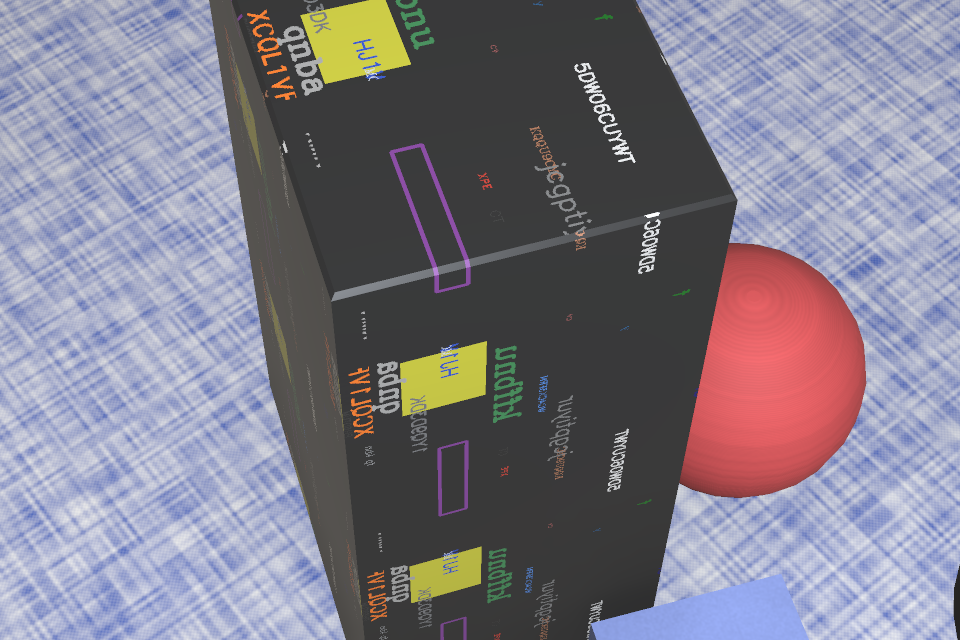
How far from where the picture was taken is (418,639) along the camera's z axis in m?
0.35

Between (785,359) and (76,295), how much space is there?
0.18 meters

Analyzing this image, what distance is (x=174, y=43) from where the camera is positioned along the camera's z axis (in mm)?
492

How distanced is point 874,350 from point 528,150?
0.650 ft

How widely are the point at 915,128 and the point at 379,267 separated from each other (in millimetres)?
266

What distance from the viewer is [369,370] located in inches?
10.43

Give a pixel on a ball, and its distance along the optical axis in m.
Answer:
[773,377], 0.371 m

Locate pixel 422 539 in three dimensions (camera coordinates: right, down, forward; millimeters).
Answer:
(-10, 39, 313)

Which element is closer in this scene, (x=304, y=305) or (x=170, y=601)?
(x=304, y=305)

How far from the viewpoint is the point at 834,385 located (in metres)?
0.38

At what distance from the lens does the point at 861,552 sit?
40.5 centimetres

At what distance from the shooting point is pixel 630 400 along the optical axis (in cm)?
29.7

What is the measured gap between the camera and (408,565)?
320mm

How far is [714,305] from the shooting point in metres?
0.28

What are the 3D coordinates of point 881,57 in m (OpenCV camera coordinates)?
(0.111, -0.072, 0.492)

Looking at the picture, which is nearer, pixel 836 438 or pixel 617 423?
pixel 617 423

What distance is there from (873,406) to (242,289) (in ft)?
0.52

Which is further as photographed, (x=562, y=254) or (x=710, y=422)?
(x=710, y=422)
